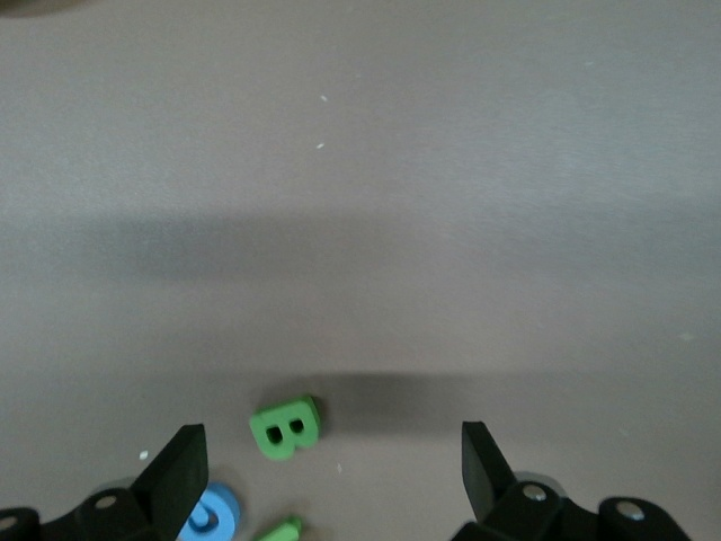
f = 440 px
I want the one farther from the camera, the point at <205, 446> or the point at <462, 136>.
The point at <462, 136>.
Length of the straight line joining the point at <462, 136> and the point at <447, 379>? (in centimetres)
11.1 cm.
Find out if the point at <675, 322> is farther than 10 cm from the camera
(yes/no)
Yes.
Is the point at <563, 61> out past 38 cm from the camera? (yes/no)
No.
